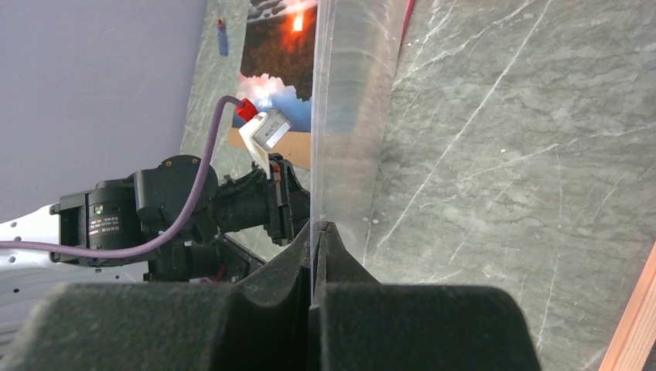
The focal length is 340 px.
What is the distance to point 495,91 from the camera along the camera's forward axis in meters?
0.35

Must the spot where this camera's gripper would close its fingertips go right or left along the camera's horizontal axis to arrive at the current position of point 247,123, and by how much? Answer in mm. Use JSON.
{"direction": "left", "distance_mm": 88}

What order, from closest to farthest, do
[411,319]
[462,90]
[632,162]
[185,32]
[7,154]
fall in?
[411,319], [632,162], [462,90], [7,154], [185,32]

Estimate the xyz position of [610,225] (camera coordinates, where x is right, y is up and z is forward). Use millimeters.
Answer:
(234, -35, 280)

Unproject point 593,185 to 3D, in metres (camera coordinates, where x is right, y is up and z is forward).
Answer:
(0.226, -0.002, 0.289)

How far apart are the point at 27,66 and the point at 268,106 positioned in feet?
1.48

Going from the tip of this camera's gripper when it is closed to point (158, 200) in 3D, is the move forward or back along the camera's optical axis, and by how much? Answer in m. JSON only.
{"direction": "forward", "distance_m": 0.144}

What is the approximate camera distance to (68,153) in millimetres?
677

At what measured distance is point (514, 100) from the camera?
33.5 cm

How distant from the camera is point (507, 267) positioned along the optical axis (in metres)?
0.33

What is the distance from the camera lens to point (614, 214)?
27.9cm

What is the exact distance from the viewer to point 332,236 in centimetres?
11.8

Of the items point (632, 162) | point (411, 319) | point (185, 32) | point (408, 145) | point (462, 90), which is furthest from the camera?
point (185, 32)

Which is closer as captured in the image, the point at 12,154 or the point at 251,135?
the point at 251,135

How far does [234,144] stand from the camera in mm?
660

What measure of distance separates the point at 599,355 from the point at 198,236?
37.5cm

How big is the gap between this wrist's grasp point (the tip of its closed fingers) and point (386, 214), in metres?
0.28

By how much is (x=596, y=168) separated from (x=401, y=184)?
0.631 ft

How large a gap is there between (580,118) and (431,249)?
192mm

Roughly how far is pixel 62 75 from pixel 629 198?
88.2 centimetres

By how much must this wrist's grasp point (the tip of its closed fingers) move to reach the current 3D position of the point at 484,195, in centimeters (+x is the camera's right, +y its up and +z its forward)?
(16.2, 0.7, 19.9)

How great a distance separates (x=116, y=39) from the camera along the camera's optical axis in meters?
0.69

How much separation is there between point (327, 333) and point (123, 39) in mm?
864

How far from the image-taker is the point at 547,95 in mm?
317

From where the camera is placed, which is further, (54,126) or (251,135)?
(54,126)

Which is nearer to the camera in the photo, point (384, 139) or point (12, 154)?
point (384, 139)

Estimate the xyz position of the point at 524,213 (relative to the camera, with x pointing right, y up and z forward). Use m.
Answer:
(0.185, -0.029, 0.323)
